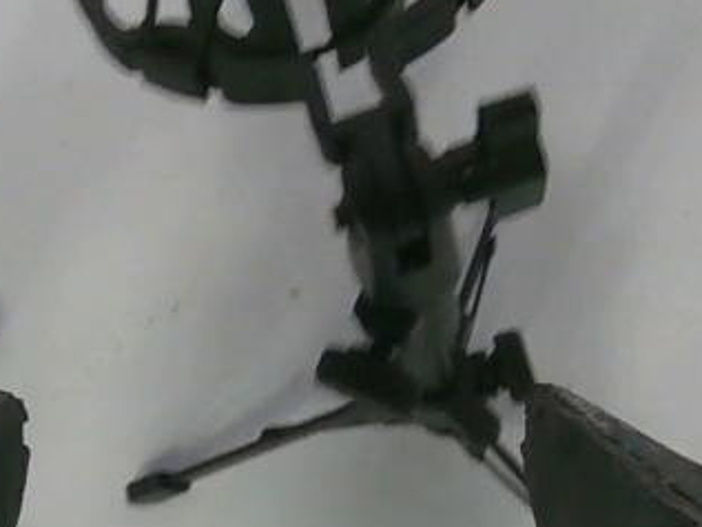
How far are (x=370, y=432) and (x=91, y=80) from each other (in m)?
0.198

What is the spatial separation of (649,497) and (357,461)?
24.0cm

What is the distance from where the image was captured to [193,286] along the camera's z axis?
369mm

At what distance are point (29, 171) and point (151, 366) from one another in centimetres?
10.7

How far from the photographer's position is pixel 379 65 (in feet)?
0.593

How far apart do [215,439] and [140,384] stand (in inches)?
1.48

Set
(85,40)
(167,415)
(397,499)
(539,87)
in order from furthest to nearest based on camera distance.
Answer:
1. (85,40)
2. (539,87)
3. (167,415)
4. (397,499)

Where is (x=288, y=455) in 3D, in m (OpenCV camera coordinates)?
(-0.023, 0.069, 0.340)

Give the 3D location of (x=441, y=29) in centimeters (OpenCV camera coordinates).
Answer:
(1.7, -4.4, 18.4)

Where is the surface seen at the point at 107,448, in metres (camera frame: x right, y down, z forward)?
(-0.092, 0.069, 0.350)

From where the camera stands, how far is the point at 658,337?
1.111 ft

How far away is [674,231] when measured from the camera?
0.352 m

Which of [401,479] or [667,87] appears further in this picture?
[667,87]

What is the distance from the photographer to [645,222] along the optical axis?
35.5 centimetres

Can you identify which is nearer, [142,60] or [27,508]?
[142,60]

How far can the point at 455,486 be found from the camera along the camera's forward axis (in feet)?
1.080

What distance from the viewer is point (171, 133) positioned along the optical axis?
396mm

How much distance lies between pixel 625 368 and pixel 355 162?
0.205 m

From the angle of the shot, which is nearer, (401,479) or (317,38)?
(317,38)

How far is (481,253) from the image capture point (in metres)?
0.352

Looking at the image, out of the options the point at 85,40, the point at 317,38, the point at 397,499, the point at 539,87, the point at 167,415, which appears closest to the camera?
the point at 317,38

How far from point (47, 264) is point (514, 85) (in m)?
0.200

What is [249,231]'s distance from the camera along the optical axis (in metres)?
0.374
